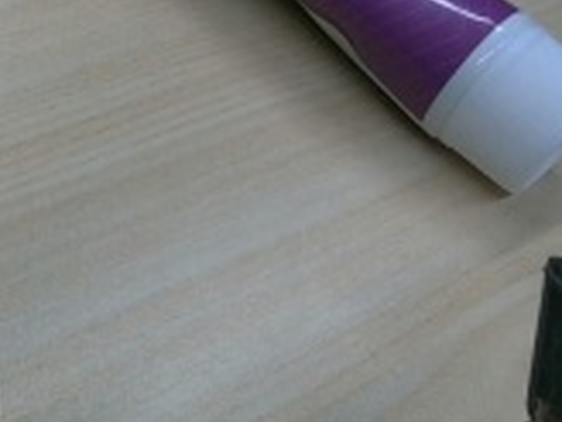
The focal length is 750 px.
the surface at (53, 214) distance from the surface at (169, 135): 30 mm.
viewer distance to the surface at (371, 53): 157 mm.
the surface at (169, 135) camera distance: 153 mm.
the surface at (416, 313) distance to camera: 141 mm.
